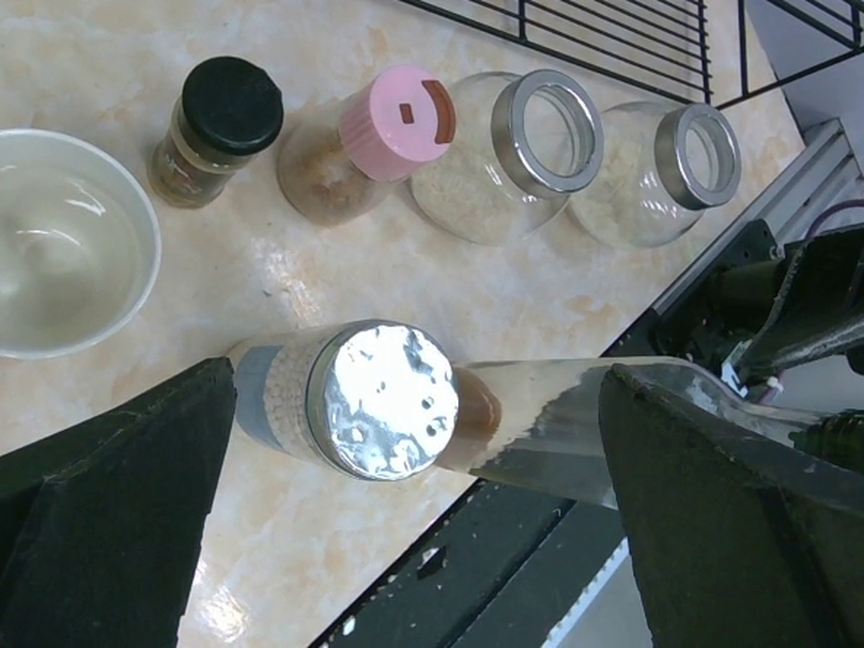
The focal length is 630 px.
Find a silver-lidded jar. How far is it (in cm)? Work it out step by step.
Pixel: (346, 388)
Edge pixels: (337, 326), (355, 476)
Size in the image = √((355 − 337)² + (476 − 326)²) = 151 px
Real size ≈ 5.2 cm
Depth = focal length × real size / size in the image = 630 × 5.2 / 151 = 21.7 cm
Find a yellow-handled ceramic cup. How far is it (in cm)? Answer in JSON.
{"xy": [24, 231], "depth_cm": 29.7}
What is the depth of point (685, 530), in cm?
10.1
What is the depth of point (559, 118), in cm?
34.7
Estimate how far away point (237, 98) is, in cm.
25.4
